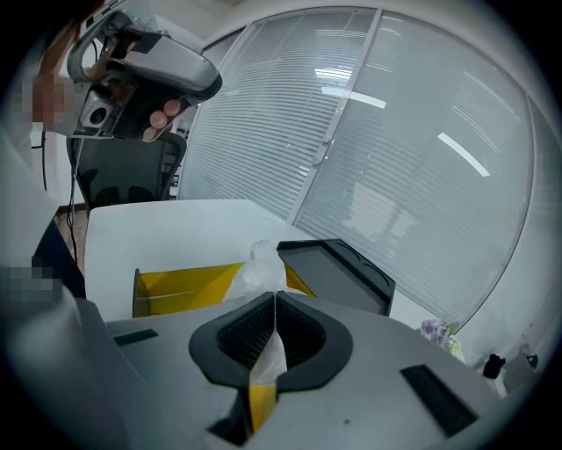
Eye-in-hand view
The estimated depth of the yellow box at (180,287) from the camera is 13.4 cm.
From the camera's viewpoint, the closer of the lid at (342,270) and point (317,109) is the lid at (342,270).
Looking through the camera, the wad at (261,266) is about 11.5 cm away.
